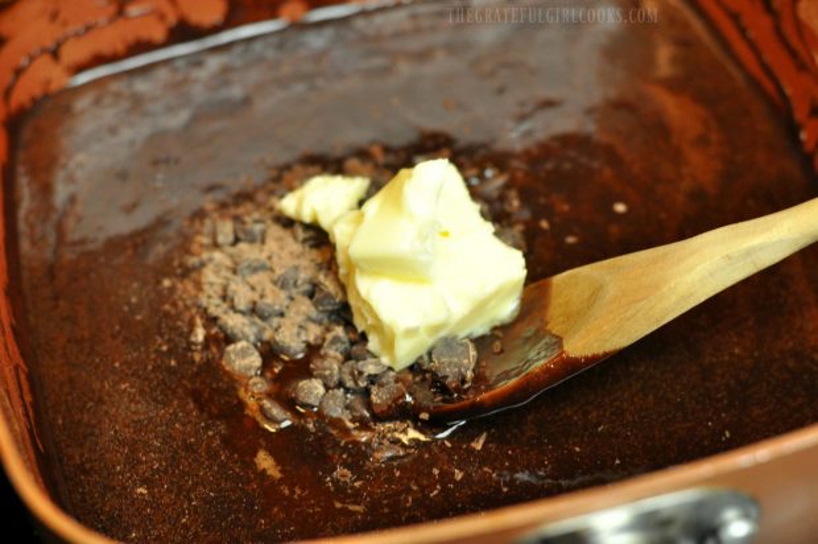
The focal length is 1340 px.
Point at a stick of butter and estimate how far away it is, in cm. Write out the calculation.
Position in the image: (421, 264)
Opposite edges: (308, 182), (492, 325)
Apparent size = √((492 − 308)² + (325 − 182)²) = 233 px
Actual size ≈ 6.5 cm
Distance = focal length × actual size / apparent size = 1340 × 6.5 / 233 = 37.4 cm
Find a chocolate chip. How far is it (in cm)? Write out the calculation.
Position in the image: (454, 362)
Opposite edges: (450, 337), (457, 391)
Apparent size = √((457 − 450)² + (391 − 337)²) = 54 px
Actual size ≈ 1.5 cm
Distance = focal length × actual size / apparent size = 1340 × 1.5 / 54 = 37.2 cm
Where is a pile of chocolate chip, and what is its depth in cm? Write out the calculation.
Position in the image: (304, 332)
Opposite edges: (195, 237), (422, 435)
Apparent size = √((422 − 195)² + (435 − 237)²) = 301 px
Actual size ≈ 8.7 cm
Distance = focal length × actual size / apparent size = 1340 × 8.7 / 301 = 38.7 cm
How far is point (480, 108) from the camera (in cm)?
45.0
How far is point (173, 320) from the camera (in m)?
0.400
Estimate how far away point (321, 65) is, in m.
0.466
